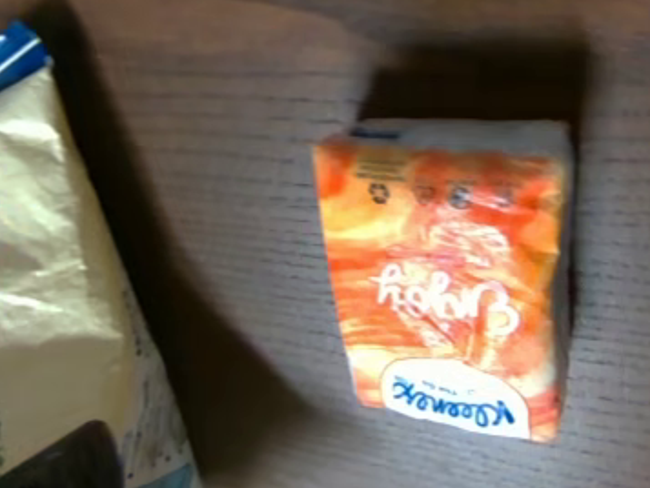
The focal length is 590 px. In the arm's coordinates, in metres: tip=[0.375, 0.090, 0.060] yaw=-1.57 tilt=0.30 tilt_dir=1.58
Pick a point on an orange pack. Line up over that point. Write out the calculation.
Orange pack: pixel (445, 275)
Where the gripper would land: (436, 320)
Gap right in the picture: about 0.001 m
Gap up in the picture: about 0.012 m
Picture right, in the arm's axes = (cos(yaw), sin(yaw)) = (cos(-1.57), sin(-1.57)) = (0.001, -1.000)
Picture up, in the arm's axes = (-sin(yaw), cos(yaw)) = (1.000, 0.001)
Move = gap right * picture right + gap up * picture up = 0.001 * (0.001, -1.000) + 0.012 * (1.000, 0.001) = (0.012, -0.001) m
New position = tip + move = (0.375, 0.090) + (0.012, -0.001) = (0.387, 0.089) m
Length of the move = sqrt(0.012^2 + (-0.001)^2) = 0.012 m
Lined up before moving (within 0.02 m)? 0.012 < 0.02, so yes
